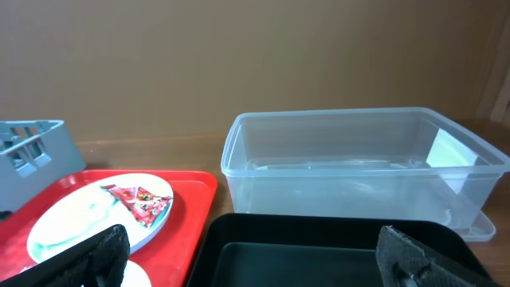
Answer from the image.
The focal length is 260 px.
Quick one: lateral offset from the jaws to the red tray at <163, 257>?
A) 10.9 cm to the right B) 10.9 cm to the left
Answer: B
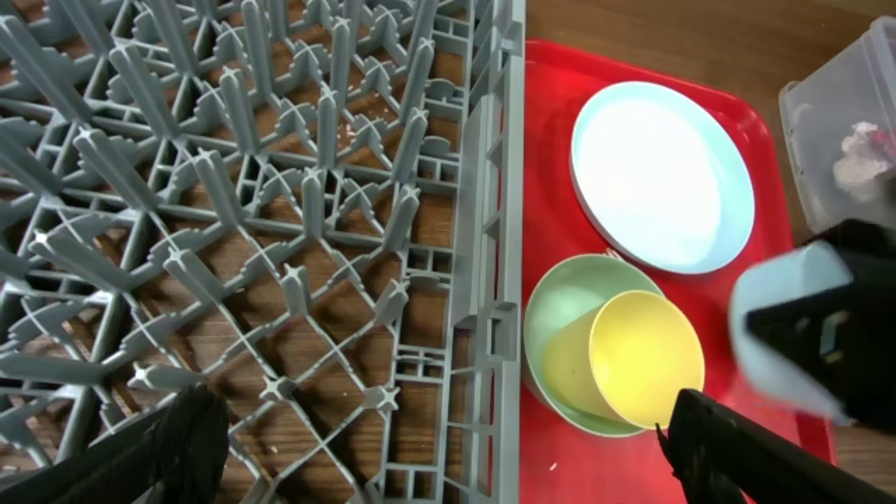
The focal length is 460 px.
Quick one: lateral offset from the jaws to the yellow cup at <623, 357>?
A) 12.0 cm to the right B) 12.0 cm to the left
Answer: A
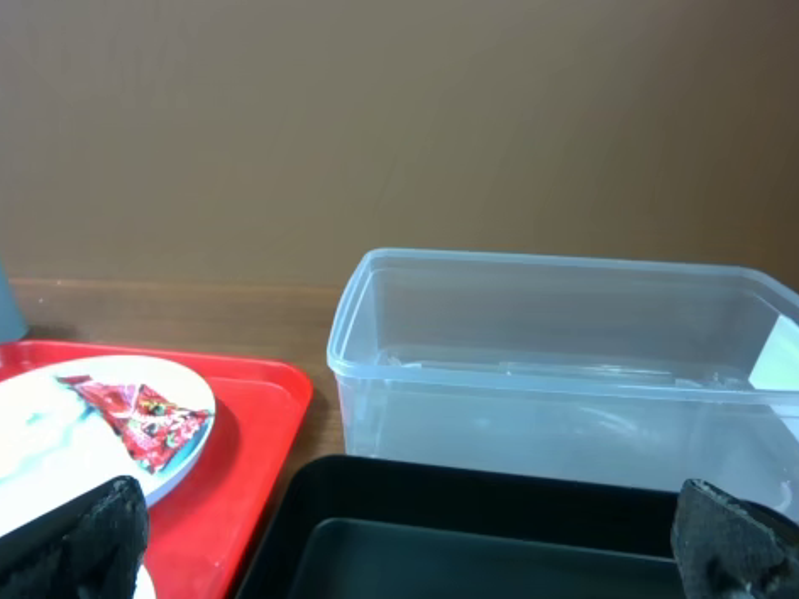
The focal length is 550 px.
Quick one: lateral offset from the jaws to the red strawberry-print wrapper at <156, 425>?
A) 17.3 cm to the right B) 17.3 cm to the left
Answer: B
